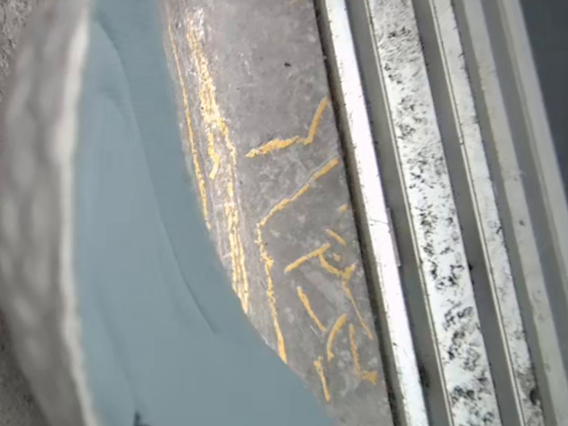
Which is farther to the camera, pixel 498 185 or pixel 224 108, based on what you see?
pixel 498 185

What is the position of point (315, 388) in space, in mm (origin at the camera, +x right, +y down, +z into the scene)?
(8, 60, 207)

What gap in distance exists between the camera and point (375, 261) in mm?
221

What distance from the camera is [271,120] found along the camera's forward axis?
0.206 metres

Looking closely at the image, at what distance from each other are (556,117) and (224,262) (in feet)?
0.512

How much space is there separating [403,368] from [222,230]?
0.085 meters

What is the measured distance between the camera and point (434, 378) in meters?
0.231

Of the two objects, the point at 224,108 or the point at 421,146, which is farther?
the point at 421,146

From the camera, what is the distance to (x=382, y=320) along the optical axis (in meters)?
0.222

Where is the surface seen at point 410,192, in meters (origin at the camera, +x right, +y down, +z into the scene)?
(0.046, -0.009, 0.229)

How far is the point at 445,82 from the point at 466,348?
0.328 ft

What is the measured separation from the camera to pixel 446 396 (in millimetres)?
230

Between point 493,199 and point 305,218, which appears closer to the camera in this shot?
point 305,218

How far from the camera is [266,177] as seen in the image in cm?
20.4

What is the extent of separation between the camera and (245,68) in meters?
0.202

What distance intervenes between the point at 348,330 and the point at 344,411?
0.027 meters

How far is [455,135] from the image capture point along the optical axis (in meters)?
0.241

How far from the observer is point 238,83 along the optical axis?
0.657 feet

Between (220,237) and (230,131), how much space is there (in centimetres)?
3.8

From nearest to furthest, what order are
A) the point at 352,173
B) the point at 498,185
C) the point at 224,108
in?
the point at 224,108 < the point at 352,173 < the point at 498,185

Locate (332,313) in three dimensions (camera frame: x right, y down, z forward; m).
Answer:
(0.015, 0.034, 0.212)

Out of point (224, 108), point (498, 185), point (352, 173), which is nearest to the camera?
point (224, 108)

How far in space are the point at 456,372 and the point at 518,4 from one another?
0.147m
